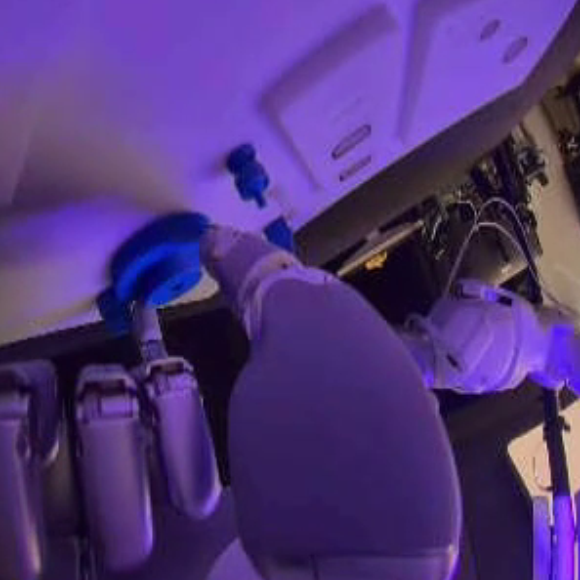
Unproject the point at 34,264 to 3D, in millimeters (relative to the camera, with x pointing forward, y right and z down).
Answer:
(70, -96, -12)

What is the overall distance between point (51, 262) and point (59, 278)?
0.58 inches

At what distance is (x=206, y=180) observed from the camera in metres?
0.108

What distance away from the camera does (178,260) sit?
0.124 meters

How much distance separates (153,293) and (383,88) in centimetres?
13.6

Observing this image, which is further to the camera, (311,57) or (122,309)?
(122,309)

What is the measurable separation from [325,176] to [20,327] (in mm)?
190

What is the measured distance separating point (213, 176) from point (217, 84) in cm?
4.3

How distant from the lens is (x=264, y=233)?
204 mm

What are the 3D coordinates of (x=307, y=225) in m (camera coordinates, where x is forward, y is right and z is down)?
(0.268, 0.018, -0.052)

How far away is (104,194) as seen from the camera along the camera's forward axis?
0.241 feet

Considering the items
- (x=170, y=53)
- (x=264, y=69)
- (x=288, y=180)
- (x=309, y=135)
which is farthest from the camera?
(x=288, y=180)

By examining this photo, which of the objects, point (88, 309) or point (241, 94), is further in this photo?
point (88, 309)

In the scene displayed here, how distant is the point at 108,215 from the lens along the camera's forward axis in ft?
0.275

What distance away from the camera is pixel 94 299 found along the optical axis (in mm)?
128

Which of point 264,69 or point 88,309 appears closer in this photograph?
point 264,69

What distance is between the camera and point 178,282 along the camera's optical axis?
13.4 centimetres

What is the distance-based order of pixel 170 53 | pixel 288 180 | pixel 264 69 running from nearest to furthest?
1. pixel 170 53
2. pixel 264 69
3. pixel 288 180

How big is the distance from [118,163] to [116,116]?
0.017 meters

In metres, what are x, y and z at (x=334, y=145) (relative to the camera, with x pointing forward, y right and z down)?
(0.129, 0.024, -0.058)

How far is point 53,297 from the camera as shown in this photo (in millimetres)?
96

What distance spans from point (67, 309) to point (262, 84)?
0.452 feet

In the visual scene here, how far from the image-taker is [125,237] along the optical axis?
0.102 meters
